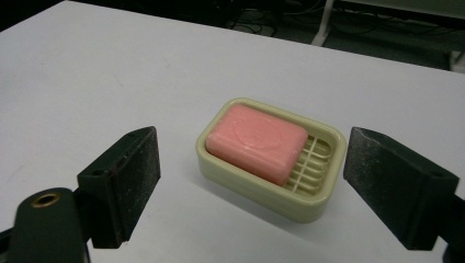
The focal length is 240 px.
(1) Confirm or deny: the pink soap bar is wider than 13 cm. True or false?
Solution: False.
(2) What's the distance to the pink soap bar from the camera position?
Solution: About 20.2 cm.
